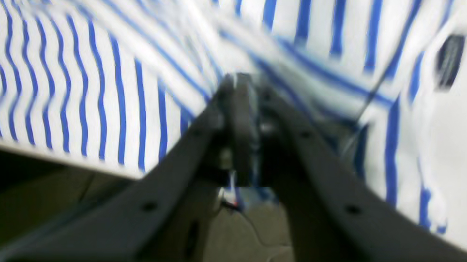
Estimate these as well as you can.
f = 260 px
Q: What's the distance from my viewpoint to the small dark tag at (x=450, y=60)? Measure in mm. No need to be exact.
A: The camera is 138 mm from the small dark tag at (x=450, y=60).
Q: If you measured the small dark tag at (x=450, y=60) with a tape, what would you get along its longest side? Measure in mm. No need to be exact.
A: 30 mm end to end.
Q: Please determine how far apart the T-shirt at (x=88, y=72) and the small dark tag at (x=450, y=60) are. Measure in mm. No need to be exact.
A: Roughly 232 mm in a straight line.
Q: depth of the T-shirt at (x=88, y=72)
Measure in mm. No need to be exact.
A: Approximately 190 mm.
